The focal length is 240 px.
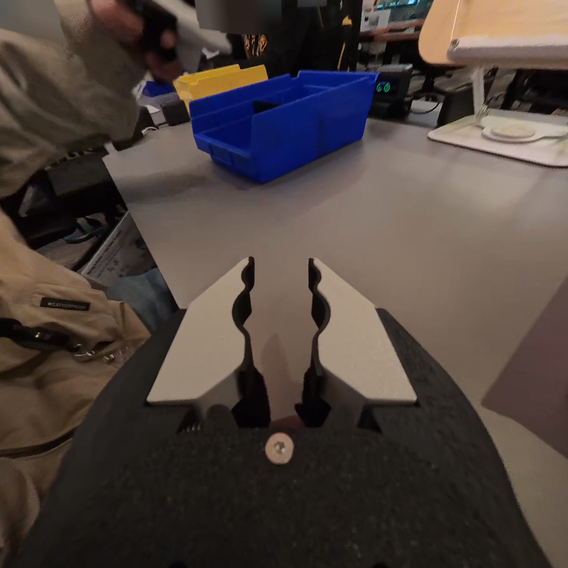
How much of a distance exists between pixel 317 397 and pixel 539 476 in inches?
4.91

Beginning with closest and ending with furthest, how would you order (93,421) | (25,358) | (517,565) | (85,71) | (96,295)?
(517,565) → (93,421) → (25,358) → (96,295) → (85,71)

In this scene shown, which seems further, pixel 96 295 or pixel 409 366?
pixel 96 295

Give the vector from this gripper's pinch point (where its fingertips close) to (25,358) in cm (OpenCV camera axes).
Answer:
(-22.6, 8.1, 5.7)

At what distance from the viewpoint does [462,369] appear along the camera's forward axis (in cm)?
17.2

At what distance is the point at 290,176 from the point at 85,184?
3.478 ft

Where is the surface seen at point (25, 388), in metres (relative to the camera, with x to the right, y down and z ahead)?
(-0.219, 0.089, 0.203)

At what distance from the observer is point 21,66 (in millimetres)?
276

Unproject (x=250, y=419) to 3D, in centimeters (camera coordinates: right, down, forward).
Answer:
(-2.3, 9.3, 16.4)

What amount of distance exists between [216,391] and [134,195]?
1.613 feet

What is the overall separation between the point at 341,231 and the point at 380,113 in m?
0.470

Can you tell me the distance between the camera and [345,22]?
3.732ft

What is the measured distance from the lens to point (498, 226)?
27.0cm

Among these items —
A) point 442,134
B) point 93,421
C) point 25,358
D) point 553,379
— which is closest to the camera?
point 93,421

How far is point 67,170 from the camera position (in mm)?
1136

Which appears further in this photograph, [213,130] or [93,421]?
[213,130]

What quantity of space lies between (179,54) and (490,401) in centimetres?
45.4

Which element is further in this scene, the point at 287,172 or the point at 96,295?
the point at 287,172

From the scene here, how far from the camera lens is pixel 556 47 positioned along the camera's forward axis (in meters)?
0.275

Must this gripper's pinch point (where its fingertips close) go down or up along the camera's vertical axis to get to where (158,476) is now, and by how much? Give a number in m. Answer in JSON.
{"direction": "down", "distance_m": 0.052}

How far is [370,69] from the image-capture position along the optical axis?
2661 millimetres

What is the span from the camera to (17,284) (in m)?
0.209

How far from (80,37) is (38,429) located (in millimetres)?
415

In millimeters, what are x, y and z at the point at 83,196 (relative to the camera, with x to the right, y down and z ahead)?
(-847, -369, 1007)

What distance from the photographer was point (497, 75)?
231.5 cm

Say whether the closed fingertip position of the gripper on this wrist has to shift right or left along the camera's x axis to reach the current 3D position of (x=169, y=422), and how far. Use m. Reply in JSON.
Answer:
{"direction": "left", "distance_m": 0.027}

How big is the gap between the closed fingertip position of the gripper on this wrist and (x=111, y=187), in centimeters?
122.7
